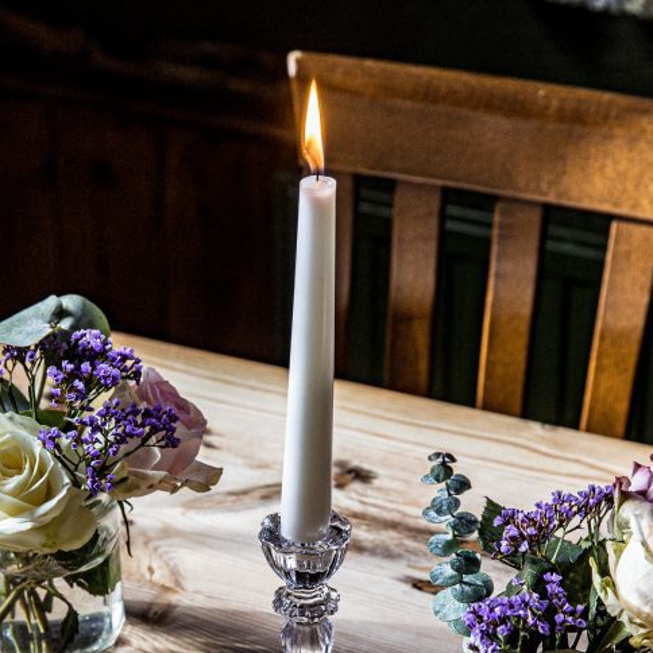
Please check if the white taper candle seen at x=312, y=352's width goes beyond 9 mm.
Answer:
yep
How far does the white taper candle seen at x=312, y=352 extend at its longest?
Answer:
213 mm
